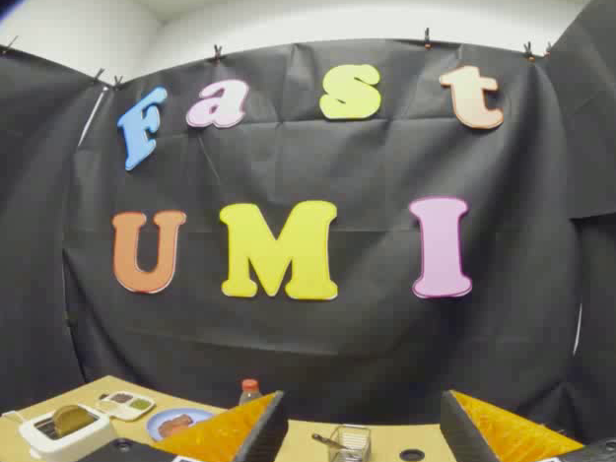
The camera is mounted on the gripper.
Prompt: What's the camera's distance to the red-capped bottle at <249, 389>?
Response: About 549 mm.

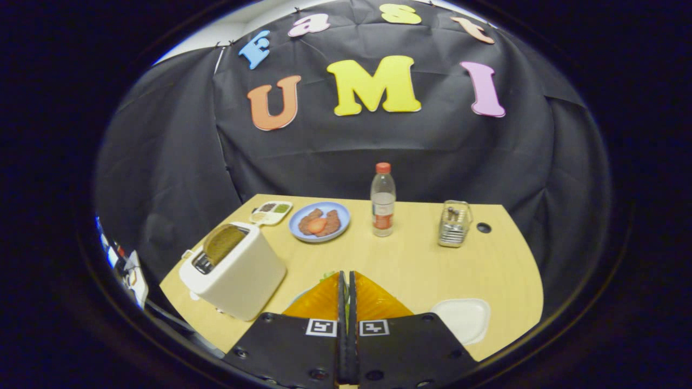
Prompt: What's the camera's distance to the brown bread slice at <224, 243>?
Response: About 238 mm.

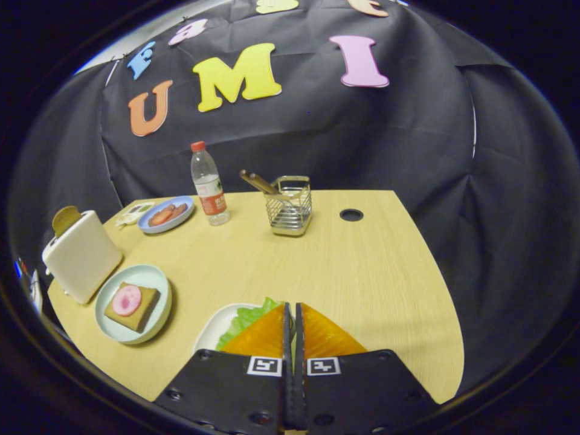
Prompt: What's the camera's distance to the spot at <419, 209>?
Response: About 674 mm.

